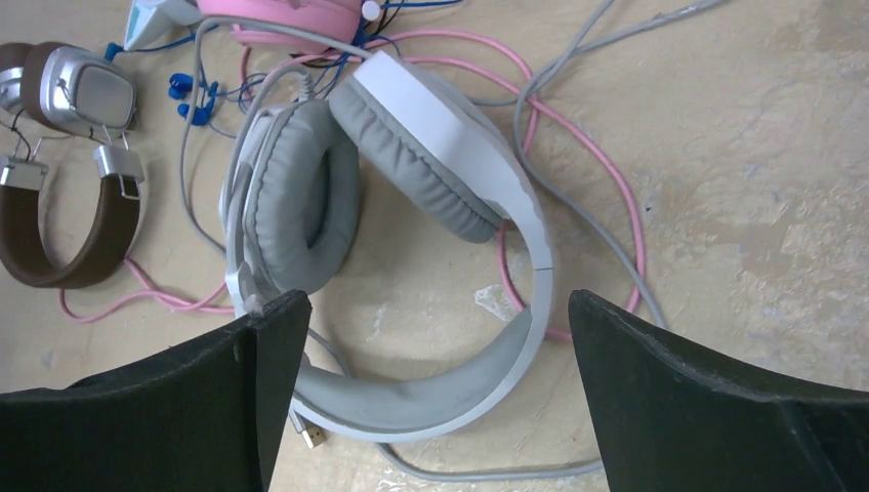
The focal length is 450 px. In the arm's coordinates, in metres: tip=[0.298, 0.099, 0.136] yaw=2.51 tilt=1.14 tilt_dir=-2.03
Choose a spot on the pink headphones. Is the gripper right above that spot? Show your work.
Pink headphones: pixel (324, 23)
Spot straight below the gripper: (509, 318)
Error right in the image ~ -0.095 m
Error up in the image ~ 0.178 m
Image right, in the arm's axes = (cos(yaw), sin(yaw)) = (cos(2.51), sin(2.51)) = (-0.807, 0.590)
Image up, in the arm's axes = (-sin(yaw), cos(yaw)) = (-0.590, -0.807)
Move = error right * image right + error up * image up = -0.095 * (-0.807, 0.590) + 0.178 * (-0.590, -0.807) = (-0.028, -0.200) m
Goal = tip + move = (0.298, 0.099) + (-0.028, -0.200) = (0.270, -0.101) m
Length of the move = sqrt((-0.028)**2 + (-0.200)**2) = 0.202 m
Lined up (within 0.02 m)? 0.202 >= 0.02, so no
